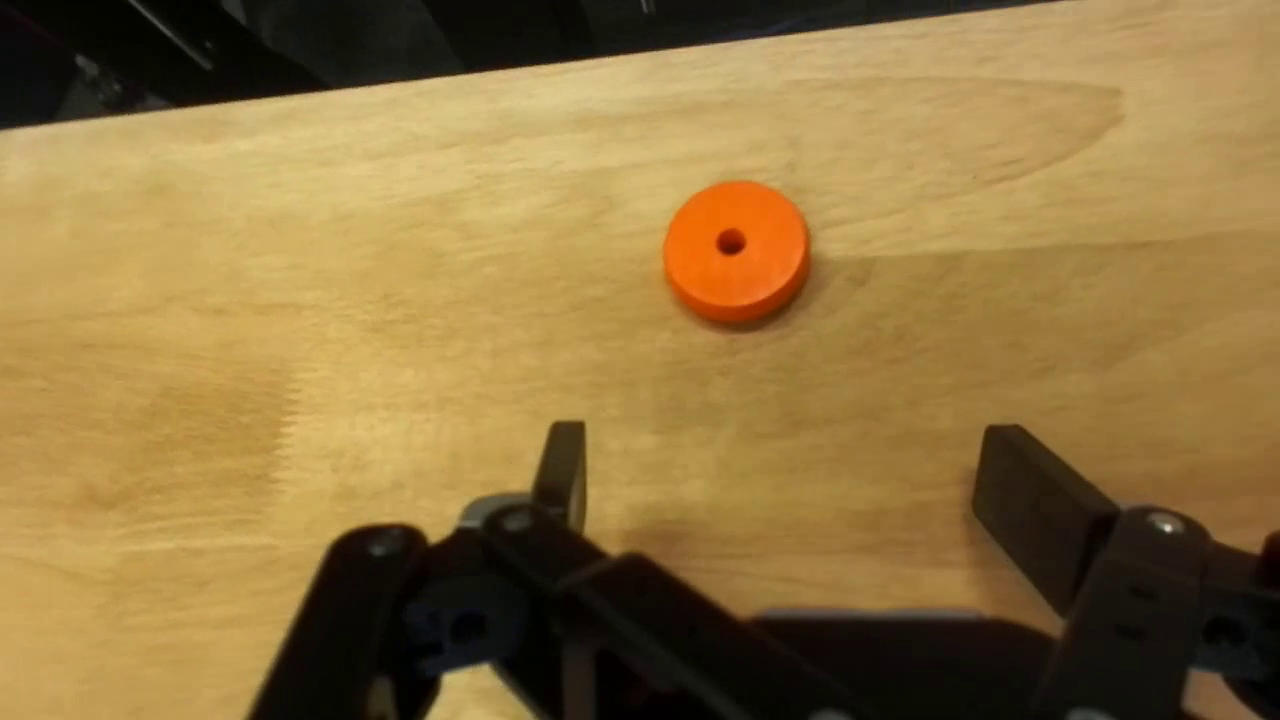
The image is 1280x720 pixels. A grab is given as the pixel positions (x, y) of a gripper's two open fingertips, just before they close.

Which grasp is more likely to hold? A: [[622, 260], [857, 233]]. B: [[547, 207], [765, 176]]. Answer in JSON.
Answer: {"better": "A", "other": "slips"}

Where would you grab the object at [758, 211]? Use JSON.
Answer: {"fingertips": [[628, 282], [851, 235]]}

